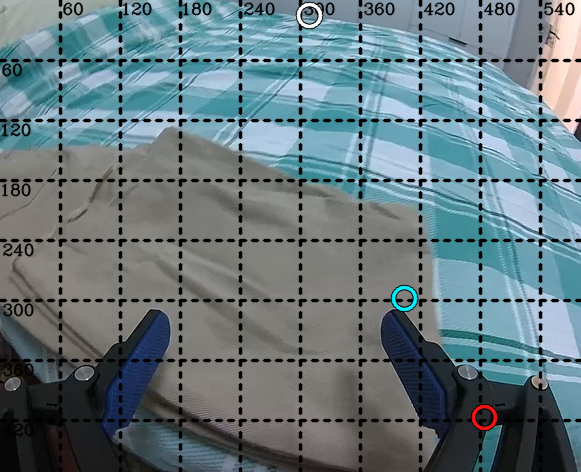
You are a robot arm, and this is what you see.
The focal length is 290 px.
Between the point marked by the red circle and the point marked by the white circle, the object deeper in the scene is the point marked by the white circle.
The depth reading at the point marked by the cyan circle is 0.175 m.
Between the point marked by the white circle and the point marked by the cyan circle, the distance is 2.336 m.
